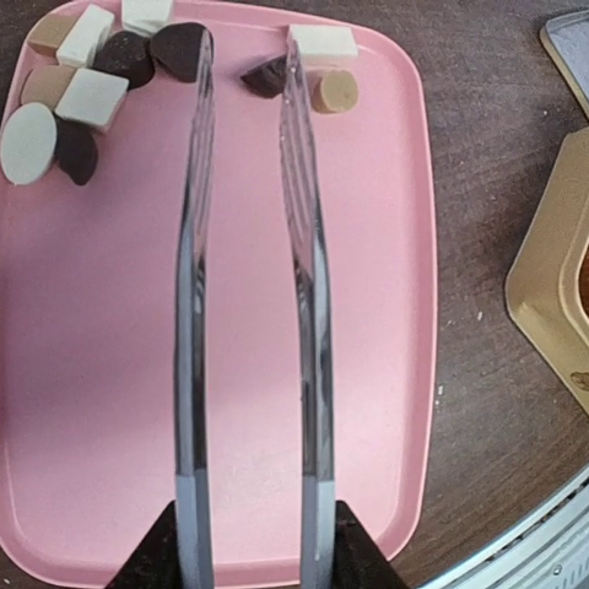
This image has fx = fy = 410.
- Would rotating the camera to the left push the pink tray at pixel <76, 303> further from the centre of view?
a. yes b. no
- b
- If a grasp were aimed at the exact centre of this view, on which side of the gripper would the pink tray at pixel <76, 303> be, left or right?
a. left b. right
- a
